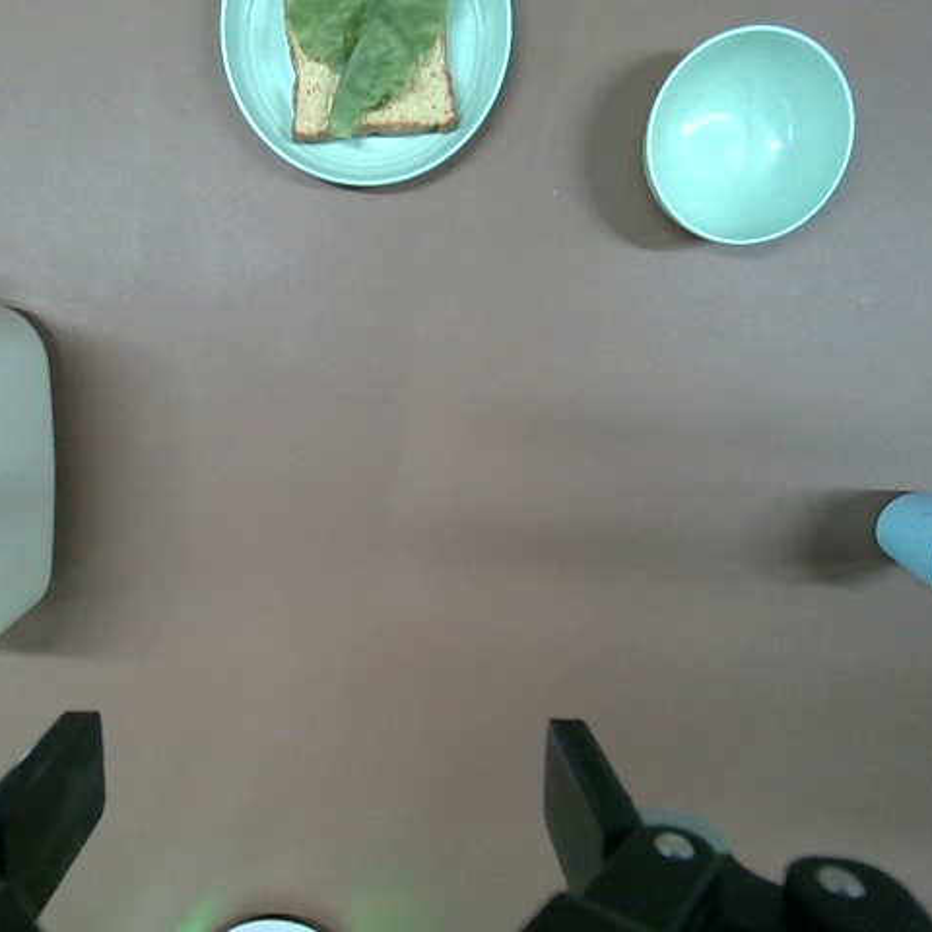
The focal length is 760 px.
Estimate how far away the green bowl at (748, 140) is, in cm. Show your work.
Real size ≈ 13.2 cm
Edges: (647, 134), (853, 134)
Size in pixels = 853 − 647 = 206 px
Depth = focal length × real size ÷ size in pixels = 760 × 13.2 ÷ 206 = 48.7 cm
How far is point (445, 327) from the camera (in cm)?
57.6
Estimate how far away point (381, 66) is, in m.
0.502
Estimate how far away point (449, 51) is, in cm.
52.6
